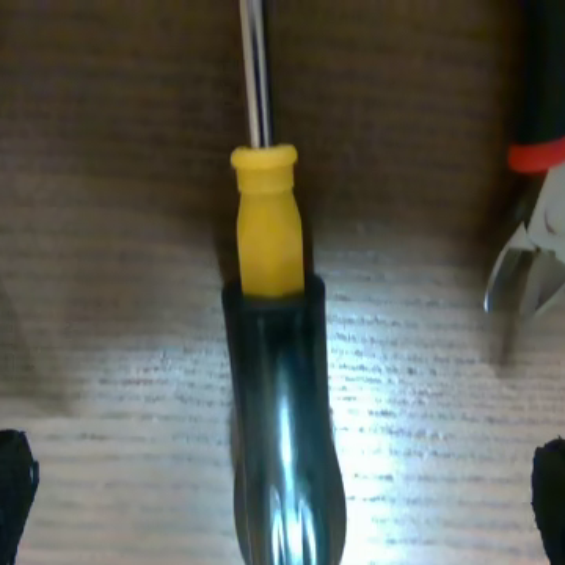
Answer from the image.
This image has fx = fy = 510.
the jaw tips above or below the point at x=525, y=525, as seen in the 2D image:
above
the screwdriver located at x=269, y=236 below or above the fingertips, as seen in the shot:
above
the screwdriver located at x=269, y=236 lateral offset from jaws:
left by 0.2 centimeters
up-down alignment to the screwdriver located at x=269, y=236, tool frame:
up by 4.2 centimeters
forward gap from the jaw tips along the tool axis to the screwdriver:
0.9 centimeters
